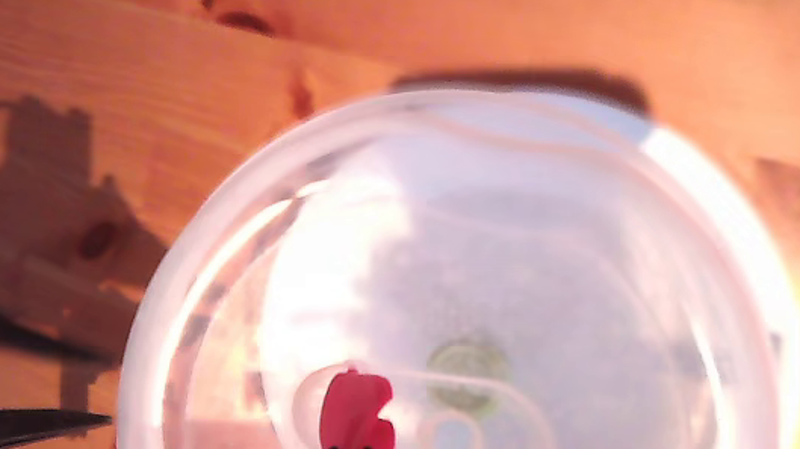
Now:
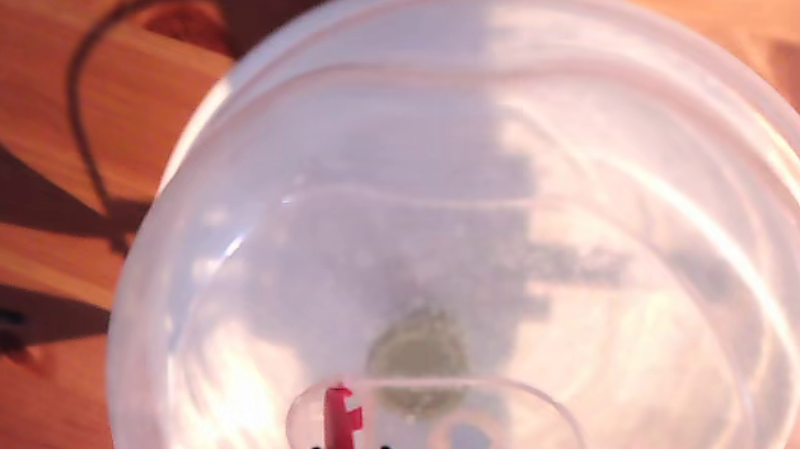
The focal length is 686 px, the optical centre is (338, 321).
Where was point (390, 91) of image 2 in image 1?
[458, 193]
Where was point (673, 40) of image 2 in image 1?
[673, 157]
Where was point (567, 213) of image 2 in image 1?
[597, 288]
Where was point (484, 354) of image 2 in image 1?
[531, 402]
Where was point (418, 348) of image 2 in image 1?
[475, 395]
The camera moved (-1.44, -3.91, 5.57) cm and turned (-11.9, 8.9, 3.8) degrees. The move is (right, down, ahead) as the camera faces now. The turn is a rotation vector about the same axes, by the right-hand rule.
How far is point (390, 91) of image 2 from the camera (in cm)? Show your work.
Same point in image 1: (458, 193)
Lens distortion: small
With the camera's turn undone = (458, 193) rotated by (11.9, -8.9, -3.8) degrees = (340, 36)
Disparity in y = 36 - 91 = -55 px
Pixels from centre = 36 - 321 = -285 px
Depth = (focal length × move down - pixels from centre × move ahead) / disparity = (686 × (-3.91) - (-285) × 5.57) / (-55) = (-2682.26 - (-1587.45)) / (-55) = -1094.81 / (-55) = 19.9 cm
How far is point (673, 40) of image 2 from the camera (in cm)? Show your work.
Same point in image 1: (673, 157)
Lens distortion: small
With the camera's turn undone = (673, 157) rotated by (11.9, -8.9, -3.8) degrees = (553, -8)
Disparity in x = 553 - 673 = -120 px
Pixels from centre = 553 - 338 = 215 px
Depth = (focal length × move right - pixels from centre × move ahead) / disparity = (686 × (-1.44) - 215 × 5.57) / (-120) = (-987.84 - 1197.55) / (-120) = -2185.39 / (-120) = 18.2 cm
